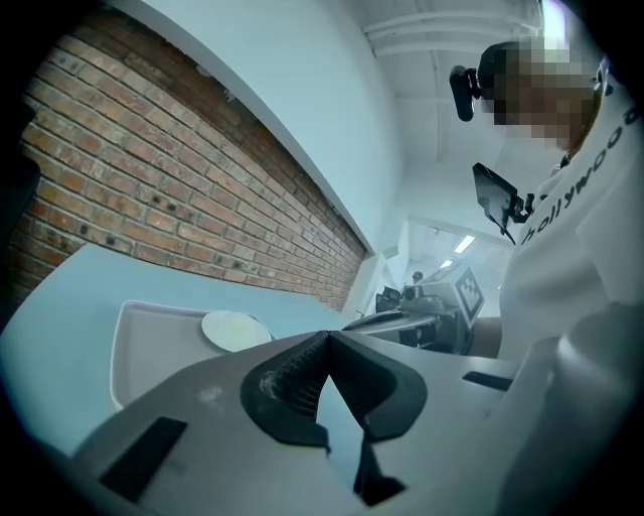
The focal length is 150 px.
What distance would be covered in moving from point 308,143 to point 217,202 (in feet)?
1.526

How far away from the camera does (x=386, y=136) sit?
1.215m

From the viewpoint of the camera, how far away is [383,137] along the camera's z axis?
1176mm

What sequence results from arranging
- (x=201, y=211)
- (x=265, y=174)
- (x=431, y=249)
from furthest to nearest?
(x=431, y=249) > (x=265, y=174) > (x=201, y=211)

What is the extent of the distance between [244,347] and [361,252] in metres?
1.719

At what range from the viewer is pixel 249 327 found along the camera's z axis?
0.327 meters

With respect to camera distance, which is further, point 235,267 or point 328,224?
point 328,224

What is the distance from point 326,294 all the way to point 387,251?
1.015 metres

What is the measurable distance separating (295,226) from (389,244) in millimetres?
1360

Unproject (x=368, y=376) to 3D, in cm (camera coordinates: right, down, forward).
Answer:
(2.1, 5.8, 6.1)

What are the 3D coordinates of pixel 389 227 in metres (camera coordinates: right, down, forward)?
(0.834, -0.380, 1.870)

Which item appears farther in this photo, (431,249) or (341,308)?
(431,249)

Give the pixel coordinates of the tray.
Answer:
(152, 348)

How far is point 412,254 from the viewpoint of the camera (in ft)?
11.078

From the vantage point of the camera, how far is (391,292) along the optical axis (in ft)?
7.130

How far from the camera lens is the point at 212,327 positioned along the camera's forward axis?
0.257m

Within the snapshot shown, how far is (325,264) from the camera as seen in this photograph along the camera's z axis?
1.253m

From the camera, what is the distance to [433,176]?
179.1 centimetres
